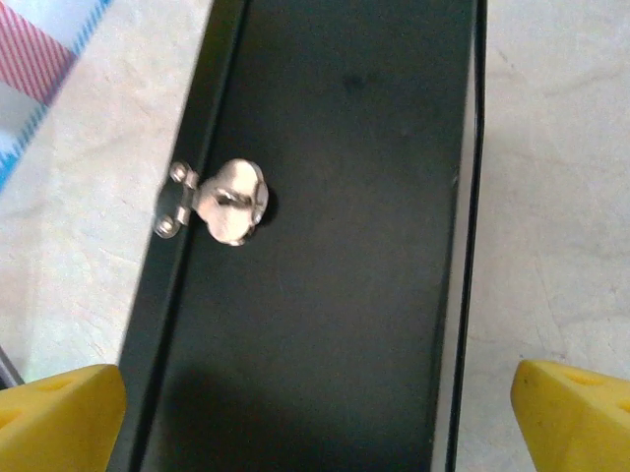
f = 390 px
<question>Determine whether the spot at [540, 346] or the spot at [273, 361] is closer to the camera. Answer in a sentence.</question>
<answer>Comparing the spot at [540, 346] and the spot at [273, 361], the smaller distance from the camera belongs to the spot at [273, 361].</answer>
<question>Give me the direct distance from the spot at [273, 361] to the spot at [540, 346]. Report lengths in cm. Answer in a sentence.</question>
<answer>The actual distance between the spot at [273, 361] and the spot at [540, 346] is close to 18.9 centimeters.</answer>
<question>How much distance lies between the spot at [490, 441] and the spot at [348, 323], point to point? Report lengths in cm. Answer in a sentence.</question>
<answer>The distance separating the spot at [490, 441] and the spot at [348, 323] is roughly 18.5 centimeters.</answer>
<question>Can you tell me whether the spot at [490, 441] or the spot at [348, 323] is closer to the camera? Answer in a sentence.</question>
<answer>Depth-wise, of the spot at [490, 441] and the spot at [348, 323], the nearer is the spot at [348, 323].</answer>
